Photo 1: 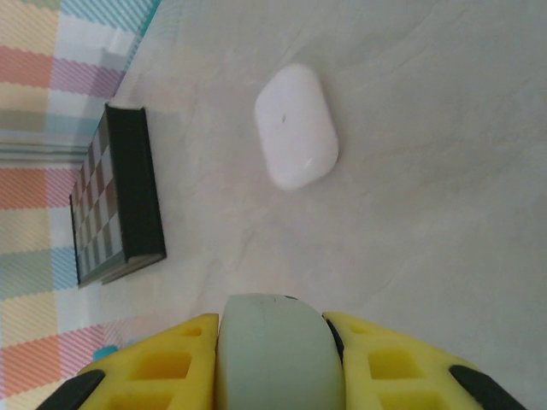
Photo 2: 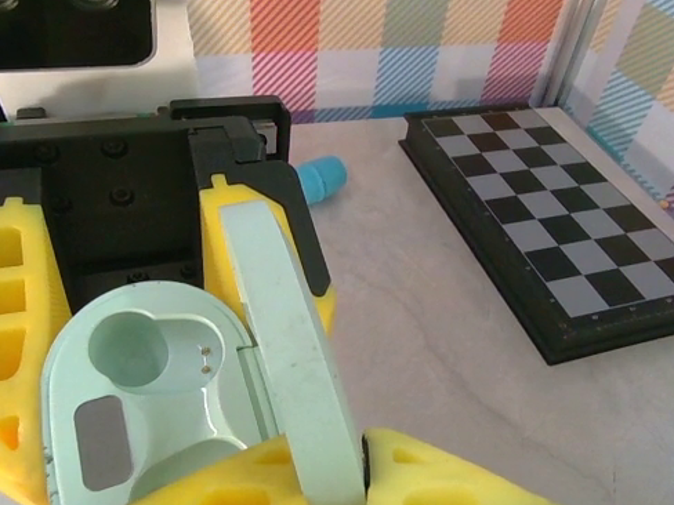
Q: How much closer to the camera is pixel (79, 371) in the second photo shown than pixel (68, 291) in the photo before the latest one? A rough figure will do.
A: 602 mm
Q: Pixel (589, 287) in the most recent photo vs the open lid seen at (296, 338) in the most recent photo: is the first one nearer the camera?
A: no
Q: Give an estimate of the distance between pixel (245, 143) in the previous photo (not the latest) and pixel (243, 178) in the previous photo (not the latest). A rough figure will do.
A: approx. 24 mm
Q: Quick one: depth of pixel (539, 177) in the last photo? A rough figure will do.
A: approx. 602 mm
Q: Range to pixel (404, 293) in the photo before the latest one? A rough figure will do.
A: approx. 142 mm
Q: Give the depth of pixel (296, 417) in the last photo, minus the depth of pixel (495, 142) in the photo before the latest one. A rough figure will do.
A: -43 mm
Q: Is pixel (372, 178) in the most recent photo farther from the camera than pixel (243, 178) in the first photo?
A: yes
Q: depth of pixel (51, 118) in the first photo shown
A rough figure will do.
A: approx. 603 mm
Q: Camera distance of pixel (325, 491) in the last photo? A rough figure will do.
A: approx. 67 mm
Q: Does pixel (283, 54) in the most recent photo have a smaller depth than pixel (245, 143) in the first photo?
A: no
